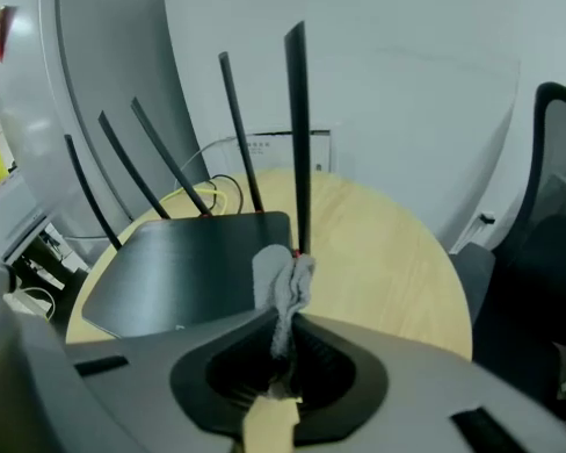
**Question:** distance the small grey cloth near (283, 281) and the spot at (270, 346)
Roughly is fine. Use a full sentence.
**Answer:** The distance of the small grey cloth near (283, 281) from the spot at (270, 346) is about 4 cm.

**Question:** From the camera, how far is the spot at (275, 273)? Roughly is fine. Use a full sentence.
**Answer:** The spot at (275, 273) is at a depth of 13 cm.

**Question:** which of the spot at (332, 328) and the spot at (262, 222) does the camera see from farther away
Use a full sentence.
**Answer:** Depth comparison of the spot at (332, 328) and the spot at (262, 222): the farther is the spot at (262, 222).

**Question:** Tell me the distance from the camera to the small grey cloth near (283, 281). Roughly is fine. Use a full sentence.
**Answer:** Looking through the camera, the small grey cloth near (283, 281) is about 12 cm away.

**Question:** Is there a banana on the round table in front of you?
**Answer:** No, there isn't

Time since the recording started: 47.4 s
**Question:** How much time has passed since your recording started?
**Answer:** 47.4 s

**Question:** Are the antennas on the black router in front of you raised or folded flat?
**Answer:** Raised

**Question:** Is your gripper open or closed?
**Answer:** Closed on the grey cloth

